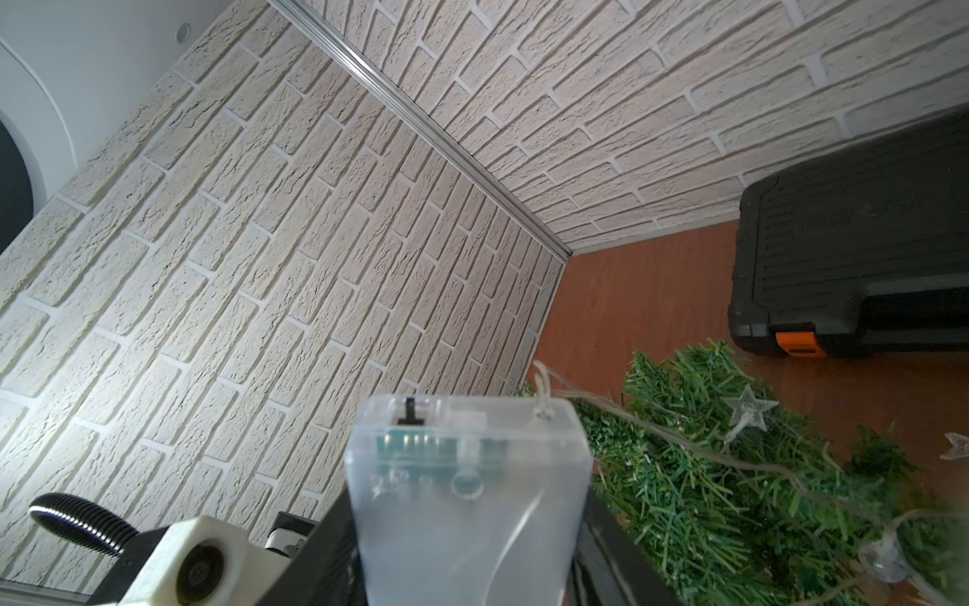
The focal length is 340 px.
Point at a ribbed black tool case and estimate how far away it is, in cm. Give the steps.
Location: (853, 261)
Edges: (848, 148), (848, 355)
Apparent size = 355 - 148 = 207 px
Real size ≈ 26.5 cm
Depth = focal length * real size / apparent size = 340 * 26.5 / 207 = 43.5 cm
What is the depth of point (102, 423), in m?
0.561
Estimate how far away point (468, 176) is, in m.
0.913
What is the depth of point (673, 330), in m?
0.619
